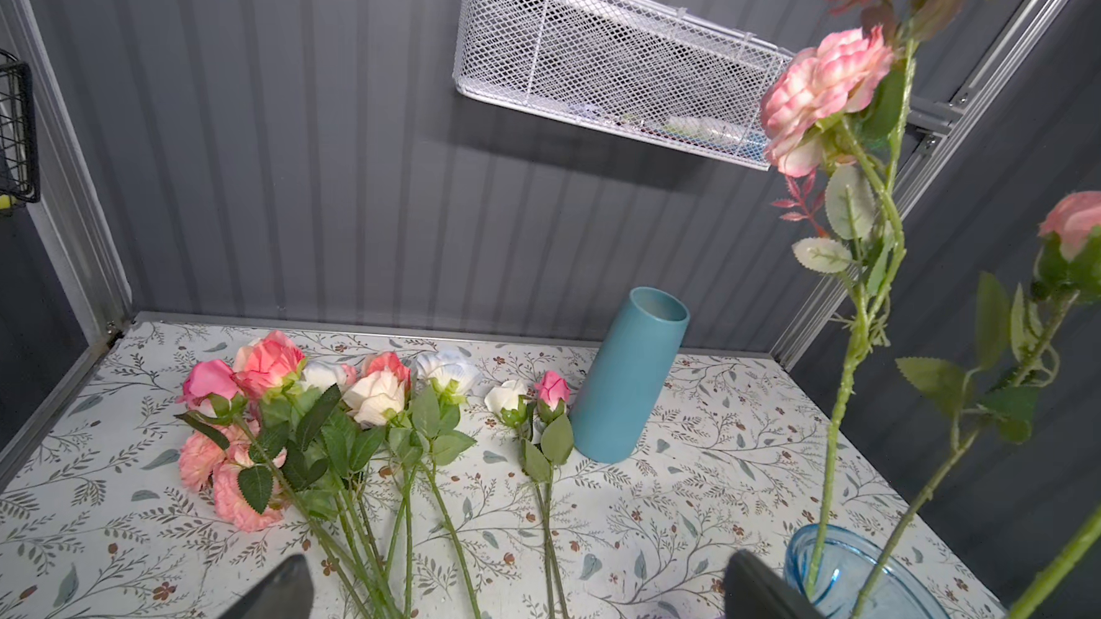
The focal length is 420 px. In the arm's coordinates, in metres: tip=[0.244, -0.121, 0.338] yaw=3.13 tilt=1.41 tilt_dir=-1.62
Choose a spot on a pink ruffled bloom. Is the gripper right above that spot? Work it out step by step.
Pink ruffled bloom: at (823, 93)
Spot straight below the gripper: below the image
Offset right in the image ≈ 0.149 m
Offset up in the image ≈ 0.203 m
Image right, in the arm's axes = (cos(yaw), sin(yaw)) = (cos(3.13), sin(3.13)) = (-1.000, 0.012)
Image up, in the arm's axes = (-sin(yaw), cos(yaw)) = (-0.012, -1.000)
Move = offset right * image right + offset up * image up = 0.149 * (-1.000, 0.012) + 0.203 * (-0.012, -1.000) = (-0.151, -0.201) m
Target = tip + move = (0.244, -0.121) + (-0.151, -0.201) = (0.093, -0.322) m
Length of the move = sqrt((-0.151)^2 + (-0.201)^2) = 0.251 m
Lined up (within 0.02 m)? 0.251 >= 0.02, so no
